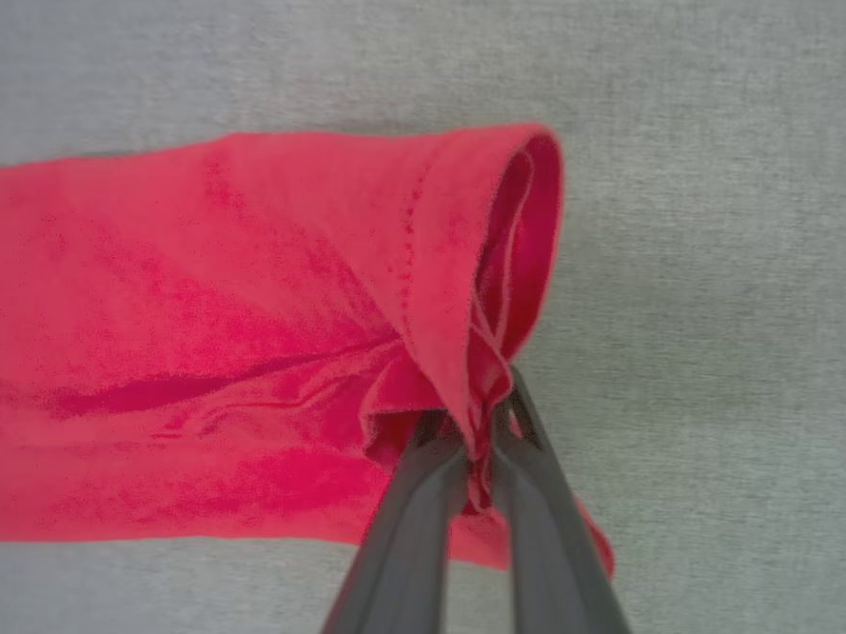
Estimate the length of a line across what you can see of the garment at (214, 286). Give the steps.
Real span ~ 13.9 cm
Edges: (214, 141), (214, 535)
Span in pixels = 535 - 141 = 394 px
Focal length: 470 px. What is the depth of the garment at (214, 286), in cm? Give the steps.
Depth = focal length * real span / span in pixels = 470 * 13.9 / 394 = 16.6 cm
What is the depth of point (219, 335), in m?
0.158
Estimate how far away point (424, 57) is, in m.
0.156
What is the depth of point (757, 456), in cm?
15.5
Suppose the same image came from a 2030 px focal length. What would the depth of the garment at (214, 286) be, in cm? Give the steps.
Depth = focal length * real span / span in pixels = 2030 * 13.9 / 394 = 71.6 cm
